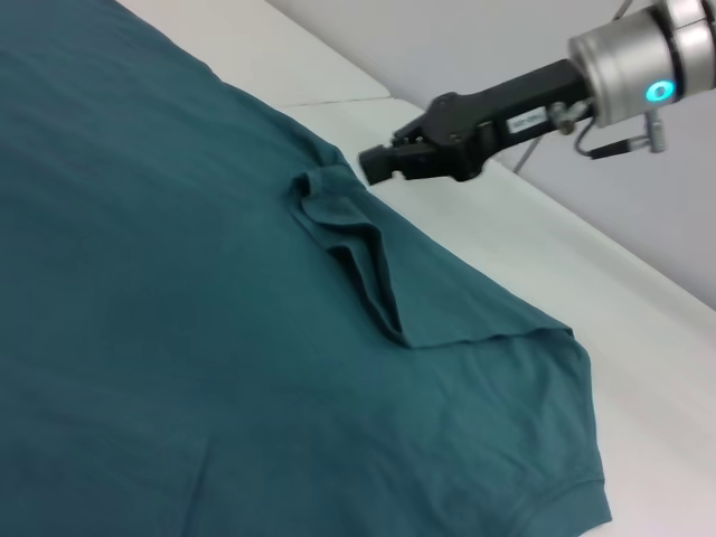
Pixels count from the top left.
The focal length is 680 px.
1. depth of point (162,490)
A rough figure will do.
The depth is 26 cm.
2. Looking at this photo, is point (676,131) farther from the camera than point (216,388)?
Yes
3. Depth-wise, which is further back, point (36,179) or point (133,154)?
Point (133,154) is the farther one.
4. Point (162,436) — depth? A rough figure will do.
The camera is 28 cm from point (162,436).
